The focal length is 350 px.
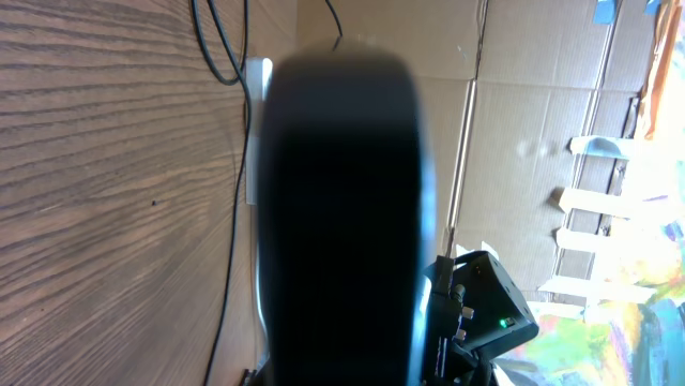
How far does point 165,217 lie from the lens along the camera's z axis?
0.925 ft

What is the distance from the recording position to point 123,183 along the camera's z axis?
22.5 cm

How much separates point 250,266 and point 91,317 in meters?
0.356

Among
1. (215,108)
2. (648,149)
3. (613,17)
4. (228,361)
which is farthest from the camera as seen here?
(648,149)

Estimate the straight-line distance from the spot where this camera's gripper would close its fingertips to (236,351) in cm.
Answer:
48.7

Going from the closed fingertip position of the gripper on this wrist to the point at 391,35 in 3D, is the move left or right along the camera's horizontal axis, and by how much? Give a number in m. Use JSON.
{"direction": "right", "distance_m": 0.118}

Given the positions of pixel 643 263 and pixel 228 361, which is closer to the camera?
pixel 228 361

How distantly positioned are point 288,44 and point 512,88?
1.851 feet

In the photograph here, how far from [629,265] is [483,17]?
81.6cm

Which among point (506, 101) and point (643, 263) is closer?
point (506, 101)

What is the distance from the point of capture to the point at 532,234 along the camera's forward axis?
3.190 ft

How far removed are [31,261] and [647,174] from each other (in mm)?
1232

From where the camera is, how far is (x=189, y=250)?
33.2 cm

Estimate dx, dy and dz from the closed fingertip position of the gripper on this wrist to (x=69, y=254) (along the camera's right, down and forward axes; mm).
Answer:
(-145, -1, 88)

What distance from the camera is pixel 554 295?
3.347 feet

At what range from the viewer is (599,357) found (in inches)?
42.10

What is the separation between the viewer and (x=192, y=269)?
1.109 ft

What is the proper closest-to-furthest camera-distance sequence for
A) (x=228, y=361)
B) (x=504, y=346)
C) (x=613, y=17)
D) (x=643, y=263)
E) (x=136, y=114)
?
(x=136, y=114) → (x=504, y=346) → (x=228, y=361) → (x=613, y=17) → (x=643, y=263)

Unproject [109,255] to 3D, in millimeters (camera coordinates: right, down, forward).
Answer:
(-147, 39, 217)

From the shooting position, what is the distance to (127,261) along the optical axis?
236mm

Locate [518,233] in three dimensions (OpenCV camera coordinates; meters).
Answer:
(0.491, 0.111, 0.971)

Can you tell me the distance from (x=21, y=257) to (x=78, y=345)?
6.9cm

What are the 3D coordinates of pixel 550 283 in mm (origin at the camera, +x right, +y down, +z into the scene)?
(607, 263, 1011)

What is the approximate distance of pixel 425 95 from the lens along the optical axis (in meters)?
0.880

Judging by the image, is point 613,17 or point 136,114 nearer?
point 136,114

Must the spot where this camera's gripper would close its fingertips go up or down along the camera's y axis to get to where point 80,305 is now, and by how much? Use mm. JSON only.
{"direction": "down", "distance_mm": 29}

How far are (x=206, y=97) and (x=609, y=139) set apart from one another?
1006 millimetres
